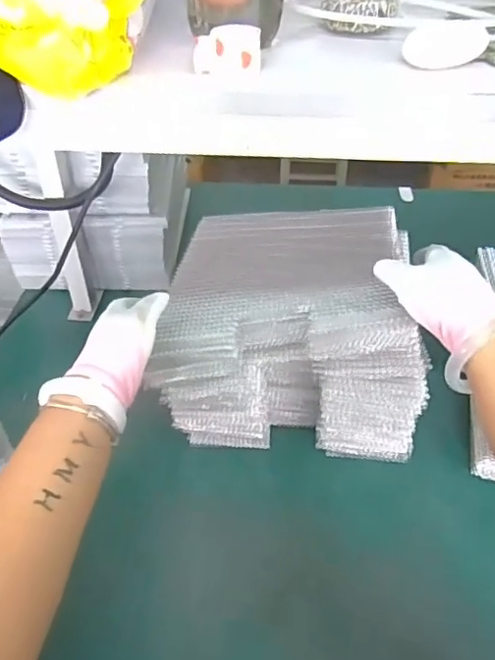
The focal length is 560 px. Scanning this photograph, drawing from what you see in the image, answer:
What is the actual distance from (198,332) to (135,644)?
0.286 m

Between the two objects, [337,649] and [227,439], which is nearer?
[337,649]

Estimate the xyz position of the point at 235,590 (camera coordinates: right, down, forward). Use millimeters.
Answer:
(-12, 258, 551)

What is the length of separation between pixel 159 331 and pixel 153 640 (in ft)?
0.926

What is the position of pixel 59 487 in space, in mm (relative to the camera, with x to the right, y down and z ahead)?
(-131, 110, 389)

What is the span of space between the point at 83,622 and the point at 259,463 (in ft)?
0.900

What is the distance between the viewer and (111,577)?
539 mm

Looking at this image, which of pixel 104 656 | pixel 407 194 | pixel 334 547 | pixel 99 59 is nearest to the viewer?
pixel 99 59

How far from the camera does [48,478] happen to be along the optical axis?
386 mm

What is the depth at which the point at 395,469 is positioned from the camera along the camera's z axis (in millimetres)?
671

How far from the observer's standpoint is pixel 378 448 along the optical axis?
2.198 ft

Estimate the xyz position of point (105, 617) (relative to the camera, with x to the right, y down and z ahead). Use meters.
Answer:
(-0.124, 0.251, 0.487)

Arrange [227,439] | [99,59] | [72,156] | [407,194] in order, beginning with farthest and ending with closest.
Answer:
1. [407,194]
2. [72,156]
3. [227,439]
4. [99,59]

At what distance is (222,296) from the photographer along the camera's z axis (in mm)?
613

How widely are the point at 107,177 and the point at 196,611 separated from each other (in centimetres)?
49.1

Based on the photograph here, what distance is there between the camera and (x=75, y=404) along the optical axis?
422 mm

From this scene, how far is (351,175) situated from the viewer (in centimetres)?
261.1

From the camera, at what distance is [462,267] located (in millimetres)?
464

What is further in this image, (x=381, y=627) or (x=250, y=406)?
(x=250, y=406)

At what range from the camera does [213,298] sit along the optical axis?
611mm

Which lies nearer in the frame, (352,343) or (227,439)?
(352,343)

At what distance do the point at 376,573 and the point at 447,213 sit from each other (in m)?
0.763

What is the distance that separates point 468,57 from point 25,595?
46.9 cm
